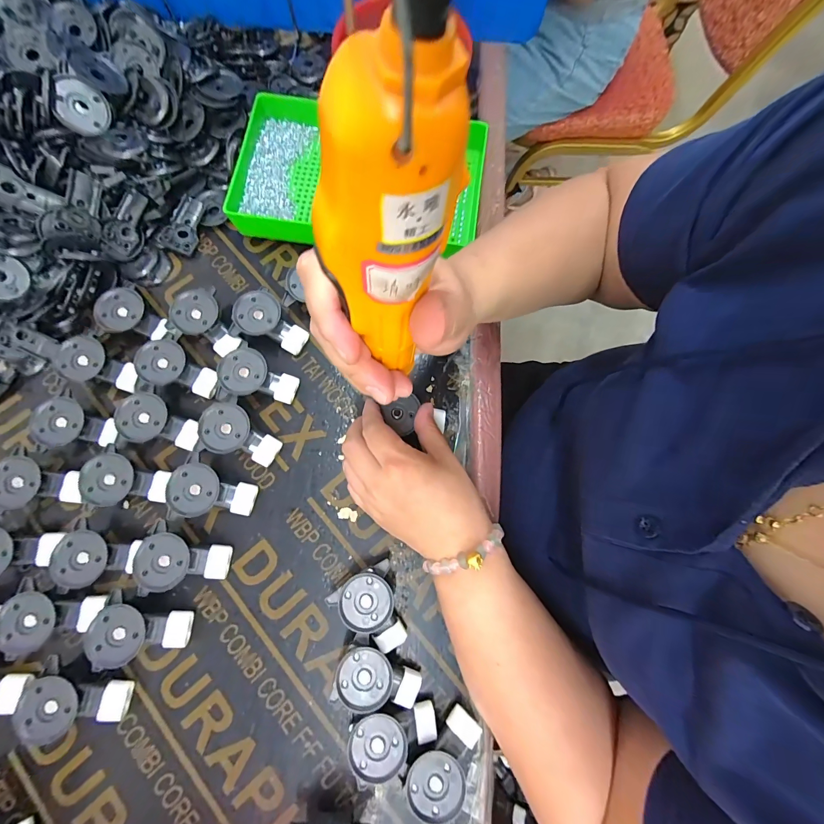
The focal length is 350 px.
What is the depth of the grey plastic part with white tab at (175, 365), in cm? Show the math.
Edge pixels: (134, 357), (217, 377)
Real span ≈ 8.0 cm
Span in pixels = sqrt((217 - 134)^2 + (377 - 357)^2) = 85 px
Distance from the camera = focal length * real span / span in pixels = 350 * 8.0 / 85 = 32.9 cm
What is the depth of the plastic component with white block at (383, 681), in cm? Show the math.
Edge pixels: (334, 681), (421, 680)
Real span ≈ 7.0 cm
Span in pixels = sqrt((421 - 334)^2 + (681 - 680)^2) = 87 px
Distance from the camera = focal length * real span / span in pixels = 350 * 7.0 / 87 = 28.2 cm
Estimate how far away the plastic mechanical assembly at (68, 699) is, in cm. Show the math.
Edge pixels: (0, 721), (129, 679)
Real span ≈ 10.5 cm
Span in pixels = sqrt((129 - 0)^2 + (721 - 679)^2) = 136 px
Distance from the camera = focal length * real span / span in pixels = 350 * 10.5 / 136 = 27.0 cm
